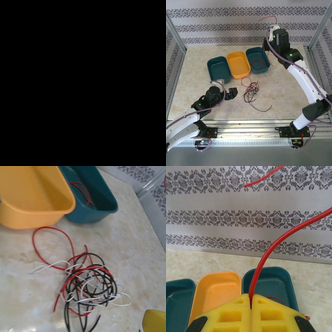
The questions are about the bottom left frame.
Query: State the lateral offset of the orange tray located at column 31, row 193 with respect to the gripper tips. Give it in meters.
Result: 0.080 metres to the left.
Query: how far forward must the claw go to be level with the orange tray located at column 31, row 193
Give it in meters.
Result: 0.305 metres.
